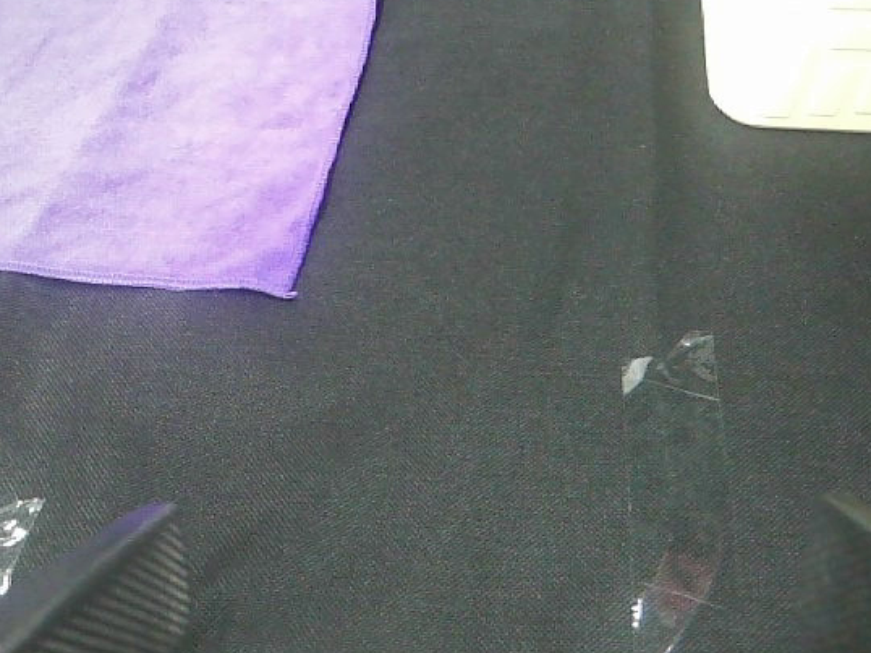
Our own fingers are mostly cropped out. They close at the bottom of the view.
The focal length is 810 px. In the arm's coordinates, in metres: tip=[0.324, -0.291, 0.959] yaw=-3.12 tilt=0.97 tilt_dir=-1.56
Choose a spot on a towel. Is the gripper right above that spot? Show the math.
Towel: at (157, 127)
Where the gripper would land: below the image
Gap right in the image ≈ -0.182 m
Gap up in the image ≈ 0.329 m
Image right, in the arm's axes = (cos(yaw), sin(yaw)) = (cos(-3.12), sin(-3.12)) = (-1.000, -0.022)
Image up, in the arm's axes = (-sin(yaw), cos(yaw)) = (0.022, -1.000)
Move = gap right · image right + gap up · image up = -0.182 · (-1.000, -0.022) + 0.329 · (0.022, -1.000) = (0.189, -0.325) m
New position = tip + move = (0.324, -0.291) + (0.189, -0.325) = (0.513, -0.616) m
Distance to move = √(0.189² + (-0.325)²) = 0.376 m
Lined up (within 0.02 m)? 0.376 ≥ 0.02, so no
